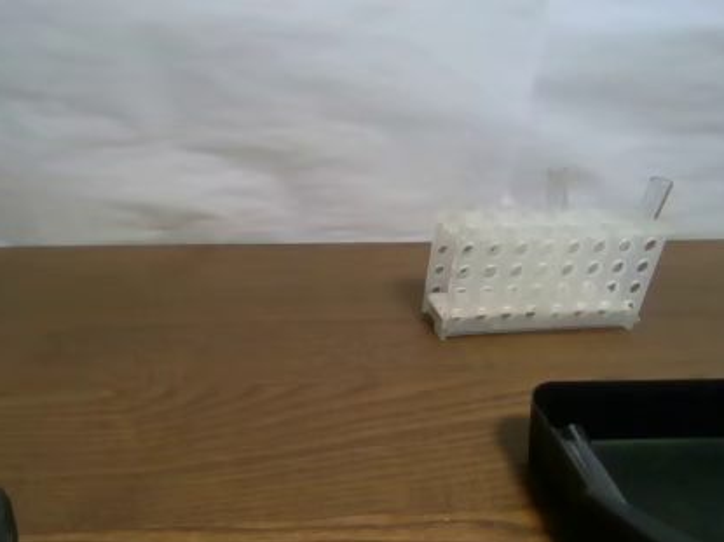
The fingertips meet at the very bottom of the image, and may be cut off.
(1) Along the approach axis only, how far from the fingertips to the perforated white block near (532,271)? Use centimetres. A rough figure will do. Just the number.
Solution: 35
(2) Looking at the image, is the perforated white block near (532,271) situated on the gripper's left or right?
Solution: right
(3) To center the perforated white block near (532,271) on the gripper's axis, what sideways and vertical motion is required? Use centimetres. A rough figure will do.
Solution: right 19, down 9
